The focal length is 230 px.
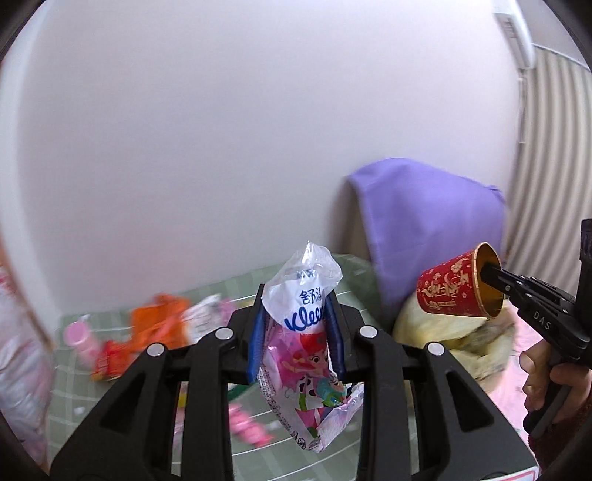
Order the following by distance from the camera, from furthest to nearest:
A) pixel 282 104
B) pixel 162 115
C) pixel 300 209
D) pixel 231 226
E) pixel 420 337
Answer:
pixel 300 209 → pixel 231 226 → pixel 282 104 → pixel 420 337 → pixel 162 115

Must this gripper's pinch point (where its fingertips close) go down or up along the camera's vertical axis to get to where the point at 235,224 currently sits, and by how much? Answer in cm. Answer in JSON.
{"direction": "up", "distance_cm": 5.4}

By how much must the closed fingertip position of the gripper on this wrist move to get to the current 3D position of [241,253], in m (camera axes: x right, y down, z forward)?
(-0.085, -0.009, 0.234)

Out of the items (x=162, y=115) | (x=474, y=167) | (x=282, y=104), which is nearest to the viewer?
(x=162, y=115)

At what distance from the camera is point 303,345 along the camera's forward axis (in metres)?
0.091

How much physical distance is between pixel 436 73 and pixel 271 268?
604mm

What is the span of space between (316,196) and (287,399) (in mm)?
331

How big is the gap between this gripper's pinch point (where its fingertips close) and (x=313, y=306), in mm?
35

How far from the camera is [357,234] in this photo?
1.411 feet

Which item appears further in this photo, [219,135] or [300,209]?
[300,209]

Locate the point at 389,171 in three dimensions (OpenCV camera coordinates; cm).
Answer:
(17.5, -11.9, 37.6)

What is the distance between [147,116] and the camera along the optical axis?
0.689 feet

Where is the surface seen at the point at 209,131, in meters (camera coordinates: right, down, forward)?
(-0.109, -0.137, 0.259)

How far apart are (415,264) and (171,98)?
0.471 meters

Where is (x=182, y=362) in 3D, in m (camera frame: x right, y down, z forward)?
(-0.038, 0.043, 0.063)

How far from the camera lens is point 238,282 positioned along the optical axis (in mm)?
362

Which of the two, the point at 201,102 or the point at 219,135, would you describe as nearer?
the point at 201,102

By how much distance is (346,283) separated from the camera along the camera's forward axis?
17.40 inches

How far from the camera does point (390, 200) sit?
0.384 metres

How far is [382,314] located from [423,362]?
394mm

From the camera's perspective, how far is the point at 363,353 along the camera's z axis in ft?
0.229

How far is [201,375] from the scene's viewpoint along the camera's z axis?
54 millimetres

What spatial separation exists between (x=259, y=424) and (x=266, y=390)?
0.696 ft

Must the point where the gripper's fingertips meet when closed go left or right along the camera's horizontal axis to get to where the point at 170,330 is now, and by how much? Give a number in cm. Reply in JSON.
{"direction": "left", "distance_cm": 15.0}

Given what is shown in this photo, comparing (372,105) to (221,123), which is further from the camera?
(372,105)

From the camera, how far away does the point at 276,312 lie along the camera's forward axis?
0.307 ft
